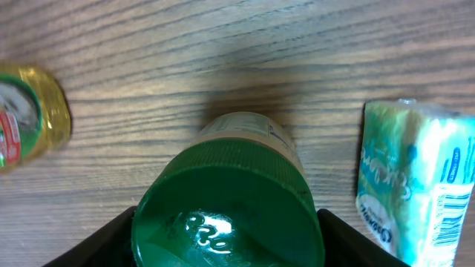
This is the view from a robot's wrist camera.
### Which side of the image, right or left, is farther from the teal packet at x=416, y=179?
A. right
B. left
B

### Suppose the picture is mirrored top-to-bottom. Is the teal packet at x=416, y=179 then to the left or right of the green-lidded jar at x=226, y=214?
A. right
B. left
A

